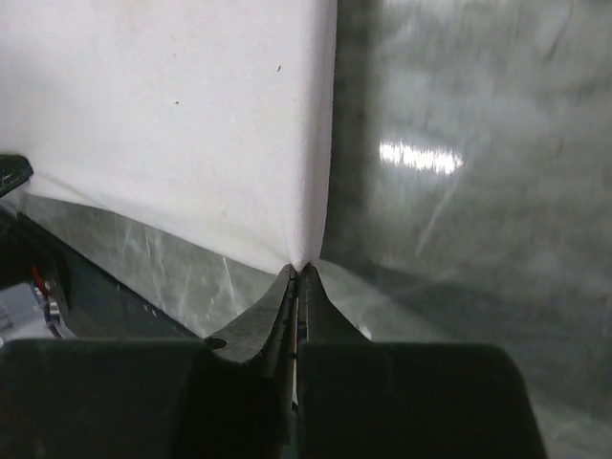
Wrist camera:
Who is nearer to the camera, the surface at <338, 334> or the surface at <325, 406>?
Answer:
the surface at <325, 406>
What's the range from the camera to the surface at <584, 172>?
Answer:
9.8cm
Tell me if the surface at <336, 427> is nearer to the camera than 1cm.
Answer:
no
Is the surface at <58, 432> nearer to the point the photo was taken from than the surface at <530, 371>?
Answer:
yes
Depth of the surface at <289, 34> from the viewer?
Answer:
13.1cm
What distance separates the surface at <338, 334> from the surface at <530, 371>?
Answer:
8.5cm
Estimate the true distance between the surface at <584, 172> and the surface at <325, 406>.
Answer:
10.2cm
